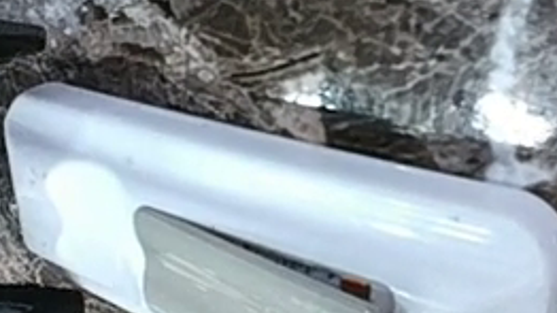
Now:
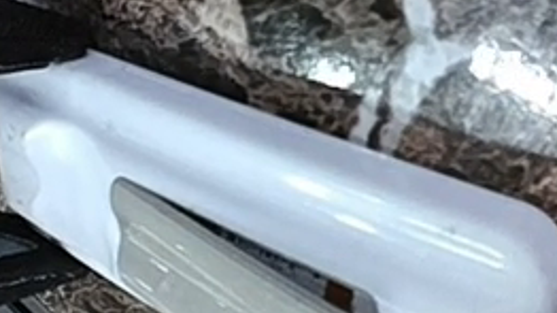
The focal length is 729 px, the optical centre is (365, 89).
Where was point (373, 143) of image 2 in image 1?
hidden
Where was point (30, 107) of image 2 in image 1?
moved
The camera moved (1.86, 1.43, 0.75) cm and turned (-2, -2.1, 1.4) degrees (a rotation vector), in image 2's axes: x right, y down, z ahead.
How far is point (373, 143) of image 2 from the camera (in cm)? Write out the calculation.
Match in image 1: hidden, so can't triangulate
Depth ≈ 12.0 cm
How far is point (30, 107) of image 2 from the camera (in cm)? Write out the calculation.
Match in image 1: it moved, so can't triangulate
Depth ≈ 14.0 cm
